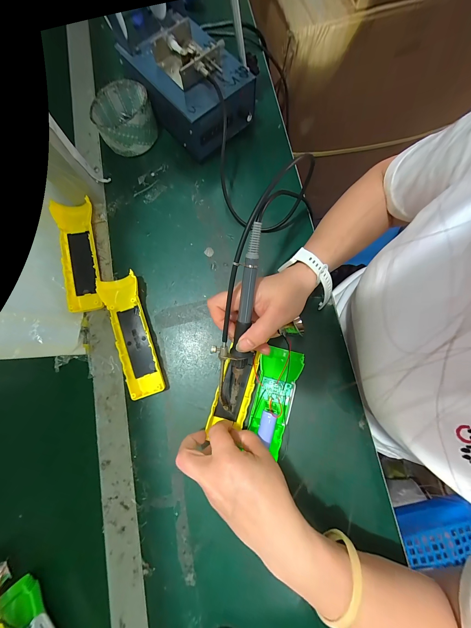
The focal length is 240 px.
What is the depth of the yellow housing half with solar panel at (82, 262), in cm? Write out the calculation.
Edge pixels: (69, 206), (83, 313)
Physical size ≈ 15.4 cm
Size in pixels = √((83 − 69)² + (313 − 206)²) = 108 px
Distance from the camera = focal length × physical size / size in pixels = 240 × 15.4 / 108 = 34.2 cm
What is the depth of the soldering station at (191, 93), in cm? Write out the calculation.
Edge pixels: (116, 13), (229, 139)
Physical size ≈ 25.2 cm
Size in pixels = √((229 − 116)² + (139 − 13)²) = 169 px
Distance from the camera = focal length × physical size / size in pixels = 240 × 25.2 / 169 = 35.8 cm
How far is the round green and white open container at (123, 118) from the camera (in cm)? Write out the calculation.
Edge pixels: (124, 78), (124, 157)
Physical size ≈ 12.1 cm
Size in pixels = 157 − 78 = 79 px
Distance from the camera = focal length × physical size / size in pixels = 240 × 12.1 / 79 = 36.8 cm
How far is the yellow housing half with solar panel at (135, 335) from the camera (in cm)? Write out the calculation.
Edge pixels: (115, 280), (151, 395)
Physical size ≈ 15.9 cm
Size in pixels = √((151 − 115)² + (395 − 280)²) = 121 px
Distance from the camera = focal length × physical size / size in pixels = 240 × 15.9 / 121 = 31.5 cm
